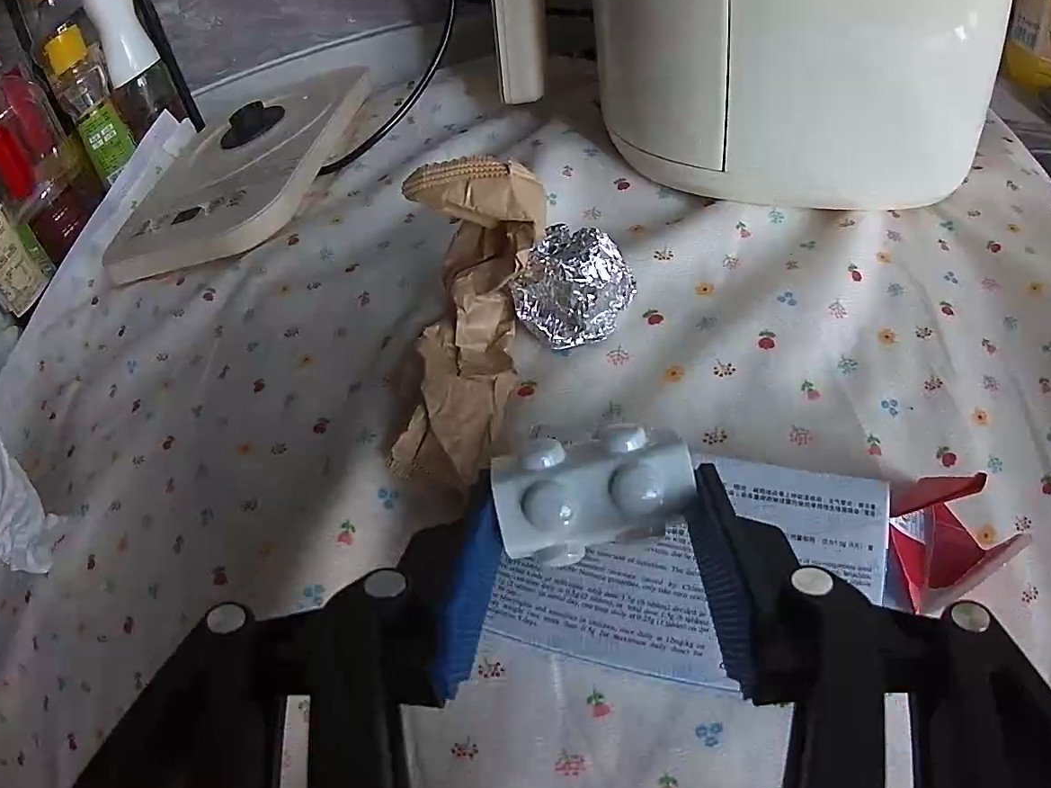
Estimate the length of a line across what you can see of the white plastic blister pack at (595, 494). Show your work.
True span ≈ 2.3 cm
Endpoints: (585, 440), (605, 542)
Apparent span = √((605 - 585)² + (542 - 440)²) = 104 px
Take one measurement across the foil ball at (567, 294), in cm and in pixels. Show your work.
True span ≈ 4.4 cm
Endpoints: (535, 335), (612, 240)
Apparent span = √((612 - 535)² + (335 - 240)²) = 122 px
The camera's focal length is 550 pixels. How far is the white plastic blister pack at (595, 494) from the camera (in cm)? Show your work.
Distance = focal length × true span / apparent span = 550 × 2.3 / 104 = 12.2 cm
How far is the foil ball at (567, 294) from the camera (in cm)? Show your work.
Distance = focal length × true span / apparent span = 550 × 4.4 / 122 = 19.8 cm
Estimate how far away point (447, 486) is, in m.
0.17
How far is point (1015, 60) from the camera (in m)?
0.34
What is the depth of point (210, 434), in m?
0.19
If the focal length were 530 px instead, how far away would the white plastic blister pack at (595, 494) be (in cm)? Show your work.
Distance = focal length × true span / apparent span = 530 × 2.3 / 104 = 11.7 cm
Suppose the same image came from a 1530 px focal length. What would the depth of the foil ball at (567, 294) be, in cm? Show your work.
Distance = focal length × true span / apparent span = 1530 × 4.4 / 122 = 55.2 cm
